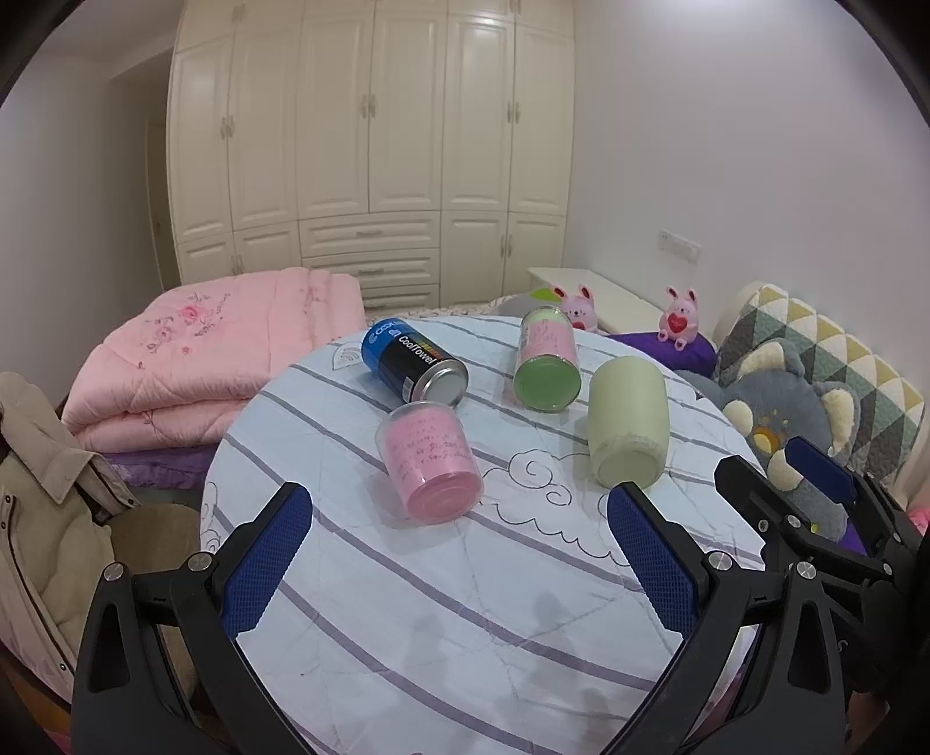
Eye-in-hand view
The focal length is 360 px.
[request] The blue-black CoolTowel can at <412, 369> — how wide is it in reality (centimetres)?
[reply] 6.1 centimetres.
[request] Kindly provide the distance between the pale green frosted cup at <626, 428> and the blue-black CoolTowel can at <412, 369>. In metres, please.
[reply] 0.188 metres.
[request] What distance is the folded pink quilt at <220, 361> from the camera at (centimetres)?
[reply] 71.5 centimetres.
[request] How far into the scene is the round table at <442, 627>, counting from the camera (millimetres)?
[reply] 171 millimetres.
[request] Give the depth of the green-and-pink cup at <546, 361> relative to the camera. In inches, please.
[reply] 13.0 inches.
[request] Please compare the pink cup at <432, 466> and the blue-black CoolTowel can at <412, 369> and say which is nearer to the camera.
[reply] The pink cup.
